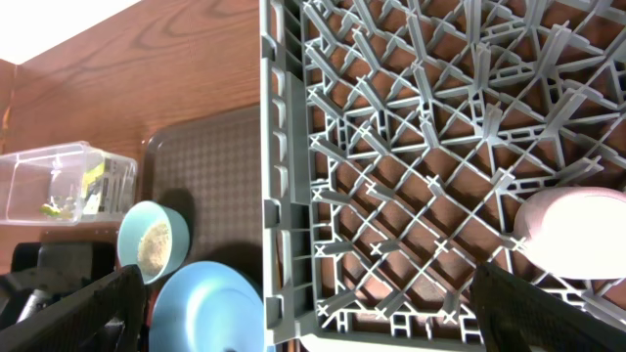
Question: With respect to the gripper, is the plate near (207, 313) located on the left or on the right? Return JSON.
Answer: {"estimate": "left"}

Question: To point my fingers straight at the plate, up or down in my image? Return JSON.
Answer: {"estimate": "down"}

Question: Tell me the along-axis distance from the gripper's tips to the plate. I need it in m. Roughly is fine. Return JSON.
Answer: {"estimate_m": 0.25}

